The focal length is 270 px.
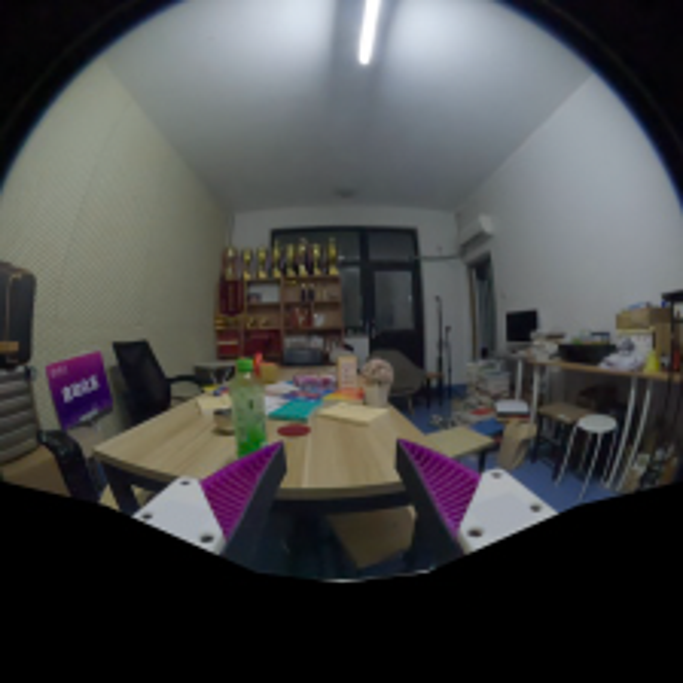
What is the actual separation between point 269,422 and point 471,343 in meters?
3.797

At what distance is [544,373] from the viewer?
75.09 inches

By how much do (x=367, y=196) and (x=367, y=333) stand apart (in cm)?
197.2

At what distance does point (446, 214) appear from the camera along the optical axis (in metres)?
3.775

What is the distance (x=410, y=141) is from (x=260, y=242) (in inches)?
97.55

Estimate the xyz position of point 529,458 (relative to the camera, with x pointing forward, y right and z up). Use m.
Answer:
(1.493, 1.416, -0.906)

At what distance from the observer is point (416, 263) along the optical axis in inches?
148.88

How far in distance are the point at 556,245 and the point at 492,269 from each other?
1310mm

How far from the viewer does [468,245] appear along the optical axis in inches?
138.71

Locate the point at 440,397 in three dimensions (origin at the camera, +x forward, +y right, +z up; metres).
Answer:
(3.434, 1.337, -0.795)

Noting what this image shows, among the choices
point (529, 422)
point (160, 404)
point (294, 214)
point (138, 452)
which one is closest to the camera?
point (138, 452)

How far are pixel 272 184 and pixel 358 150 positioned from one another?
3.921ft

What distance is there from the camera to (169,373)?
220.5 centimetres

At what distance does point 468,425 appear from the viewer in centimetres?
193.4

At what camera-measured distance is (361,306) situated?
374.5 cm

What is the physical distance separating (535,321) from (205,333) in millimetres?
3712

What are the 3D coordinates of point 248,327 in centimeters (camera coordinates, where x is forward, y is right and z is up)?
(337.5, -125.3, 16.2)

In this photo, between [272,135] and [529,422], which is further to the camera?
[272,135]

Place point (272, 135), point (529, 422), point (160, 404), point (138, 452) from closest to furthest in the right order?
point (138, 452) < point (160, 404) < point (529, 422) < point (272, 135)

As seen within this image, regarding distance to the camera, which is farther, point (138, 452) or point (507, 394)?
point (507, 394)

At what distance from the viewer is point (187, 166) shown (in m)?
2.039

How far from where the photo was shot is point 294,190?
3.087 m
